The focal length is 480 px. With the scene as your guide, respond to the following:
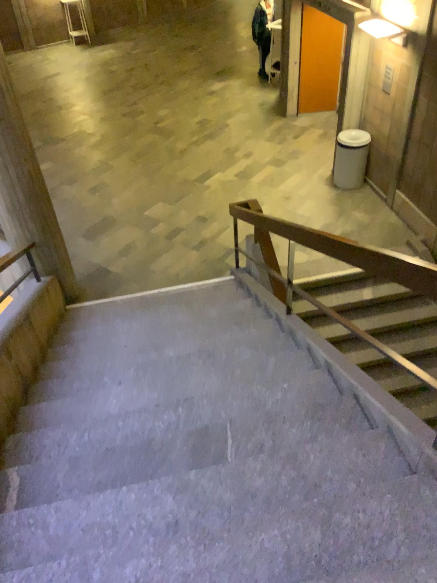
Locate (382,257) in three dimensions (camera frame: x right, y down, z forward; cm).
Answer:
(71, -12, 209)

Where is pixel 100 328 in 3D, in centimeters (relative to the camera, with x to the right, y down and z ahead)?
(-106, 39, 437)

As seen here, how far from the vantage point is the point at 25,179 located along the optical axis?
15.2 ft

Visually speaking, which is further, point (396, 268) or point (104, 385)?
point (104, 385)

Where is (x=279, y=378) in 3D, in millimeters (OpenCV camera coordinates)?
(380, 565, 2945)

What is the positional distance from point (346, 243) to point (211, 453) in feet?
4.08

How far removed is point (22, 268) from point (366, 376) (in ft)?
9.85

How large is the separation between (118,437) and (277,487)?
3.13 ft

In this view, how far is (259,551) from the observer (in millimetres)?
1703

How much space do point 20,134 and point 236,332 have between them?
270 centimetres

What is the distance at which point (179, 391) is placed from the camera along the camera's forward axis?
2959 mm

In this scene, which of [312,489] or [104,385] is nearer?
[312,489]

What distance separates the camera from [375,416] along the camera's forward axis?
92.7 inches

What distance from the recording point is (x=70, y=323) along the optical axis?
4.61 m

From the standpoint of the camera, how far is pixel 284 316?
3.94 metres

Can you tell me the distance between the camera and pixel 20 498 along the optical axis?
7.22ft

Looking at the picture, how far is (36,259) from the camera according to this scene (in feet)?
16.3

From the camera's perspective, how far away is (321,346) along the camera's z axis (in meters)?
3.03

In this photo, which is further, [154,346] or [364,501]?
[154,346]

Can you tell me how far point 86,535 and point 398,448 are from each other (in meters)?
1.37

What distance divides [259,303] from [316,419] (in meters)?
2.03

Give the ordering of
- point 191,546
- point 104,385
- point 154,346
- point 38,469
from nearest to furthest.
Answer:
1. point 191,546
2. point 38,469
3. point 104,385
4. point 154,346

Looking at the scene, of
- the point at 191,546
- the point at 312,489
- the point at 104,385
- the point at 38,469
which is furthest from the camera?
the point at 104,385
